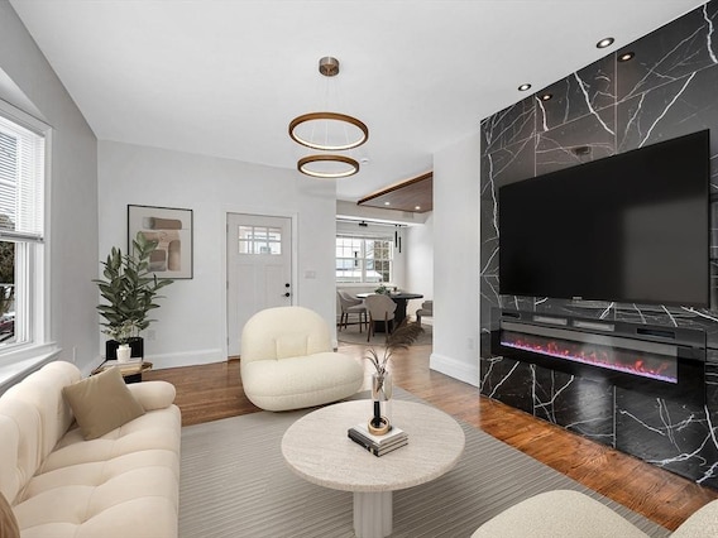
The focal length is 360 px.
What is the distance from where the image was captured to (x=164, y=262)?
4651 mm

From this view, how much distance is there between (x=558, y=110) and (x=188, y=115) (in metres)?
3.46

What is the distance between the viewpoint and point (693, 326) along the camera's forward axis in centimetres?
215

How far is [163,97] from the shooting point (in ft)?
10.8

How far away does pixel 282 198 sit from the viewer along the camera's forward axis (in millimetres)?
5397

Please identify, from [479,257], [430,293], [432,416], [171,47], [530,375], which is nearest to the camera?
[432,416]

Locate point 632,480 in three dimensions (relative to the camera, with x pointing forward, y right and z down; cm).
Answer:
(213, 164, 127)

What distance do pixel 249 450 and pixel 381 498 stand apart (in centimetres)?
121

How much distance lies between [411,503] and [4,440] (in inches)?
69.7

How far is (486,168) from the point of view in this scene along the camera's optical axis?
3673 millimetres

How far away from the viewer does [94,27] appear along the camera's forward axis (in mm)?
2344

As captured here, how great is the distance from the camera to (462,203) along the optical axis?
417cm

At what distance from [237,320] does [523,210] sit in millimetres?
3958

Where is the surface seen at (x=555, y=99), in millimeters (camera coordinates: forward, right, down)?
(2999, 1652, -1427)

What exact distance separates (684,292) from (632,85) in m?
1.45

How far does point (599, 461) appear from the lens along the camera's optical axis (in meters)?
2.34

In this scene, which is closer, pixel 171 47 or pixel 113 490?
pixel 113 490

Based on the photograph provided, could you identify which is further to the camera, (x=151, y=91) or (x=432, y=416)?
(x=151, y=91)

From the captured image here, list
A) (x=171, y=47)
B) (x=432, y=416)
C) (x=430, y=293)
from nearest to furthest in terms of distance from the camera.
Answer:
(x=432, y=416), (x=171, y=47), (x=430, y=293)

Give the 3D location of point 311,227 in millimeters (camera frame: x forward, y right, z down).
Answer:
(5570, -727, -633)

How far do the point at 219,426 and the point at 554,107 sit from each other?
3.80 m

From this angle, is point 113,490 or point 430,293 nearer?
point 113,490

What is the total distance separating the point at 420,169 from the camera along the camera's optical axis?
18.1 feet
